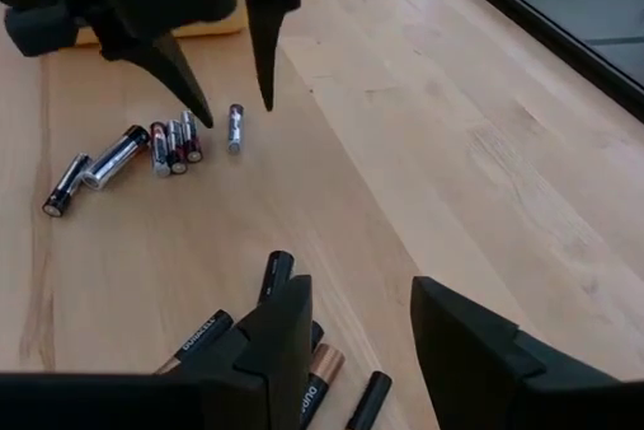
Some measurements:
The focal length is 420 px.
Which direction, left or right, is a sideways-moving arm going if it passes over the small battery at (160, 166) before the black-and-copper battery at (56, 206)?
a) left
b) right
a) left

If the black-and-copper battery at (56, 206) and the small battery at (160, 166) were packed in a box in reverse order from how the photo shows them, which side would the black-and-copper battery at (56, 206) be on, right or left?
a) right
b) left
a) right

